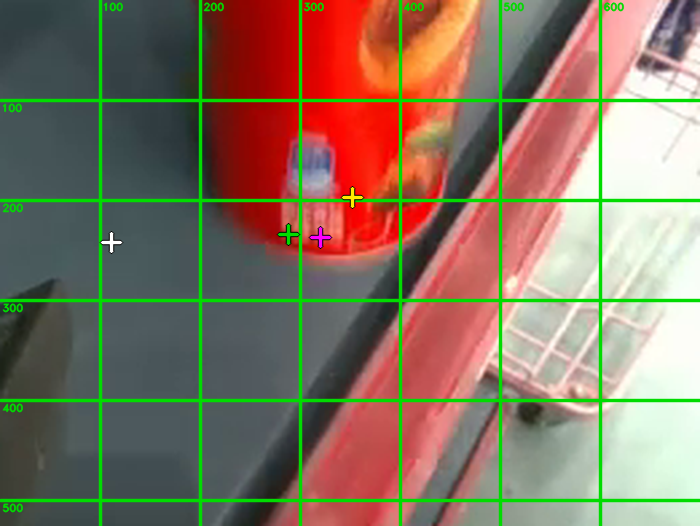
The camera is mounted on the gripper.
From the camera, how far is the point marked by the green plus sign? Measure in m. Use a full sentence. The camera sees the point marked by the green plus sign at a depth of 0.232 m.
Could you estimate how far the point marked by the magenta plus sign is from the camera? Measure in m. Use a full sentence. The distance between the lens and the point marked by the magenta plus sign is 0.231 m.
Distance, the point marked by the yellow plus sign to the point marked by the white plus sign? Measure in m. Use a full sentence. The estimated distance from the point marked by the white plus sign to the point marked by the yellow plus sign is 0.067 m.
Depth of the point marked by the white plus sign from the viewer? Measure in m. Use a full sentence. Seen from the camera, the point marked by the white plus sign lies at a depth of 0.236 m.
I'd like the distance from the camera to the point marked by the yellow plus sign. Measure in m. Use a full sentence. The camera sees the point marked by the yellow plus sign at a depth of 0.219 m.
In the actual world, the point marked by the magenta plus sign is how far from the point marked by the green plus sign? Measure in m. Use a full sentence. Measured in 3D, the distance from the point marked by the magenta plus sign to the point marked by the green plus sign is 0.009 m.
